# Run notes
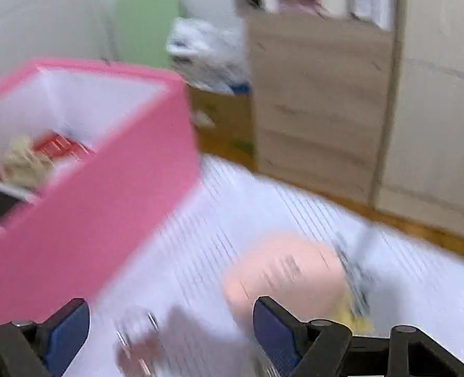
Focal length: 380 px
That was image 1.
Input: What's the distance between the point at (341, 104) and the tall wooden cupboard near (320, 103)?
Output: 2.6 inches.
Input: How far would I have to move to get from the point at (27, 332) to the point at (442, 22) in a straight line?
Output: 39.4 inches.
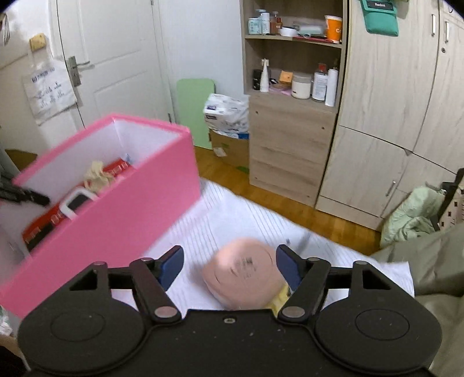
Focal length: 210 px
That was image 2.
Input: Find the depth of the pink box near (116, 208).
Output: 7.1 inches.
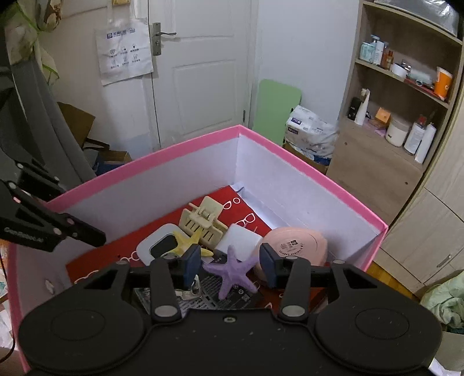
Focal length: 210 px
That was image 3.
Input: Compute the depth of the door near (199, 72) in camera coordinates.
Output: 45.5 inches.
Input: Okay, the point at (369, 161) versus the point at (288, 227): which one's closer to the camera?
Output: The point at (288, 227).
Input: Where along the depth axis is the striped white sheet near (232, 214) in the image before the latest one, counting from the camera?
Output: 11.3 inches.
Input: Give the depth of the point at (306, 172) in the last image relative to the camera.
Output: 8.2 inches.
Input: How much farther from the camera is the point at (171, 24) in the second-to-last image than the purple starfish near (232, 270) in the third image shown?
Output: 37.1 inches.
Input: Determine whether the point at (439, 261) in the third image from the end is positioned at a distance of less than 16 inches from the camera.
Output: Yep.
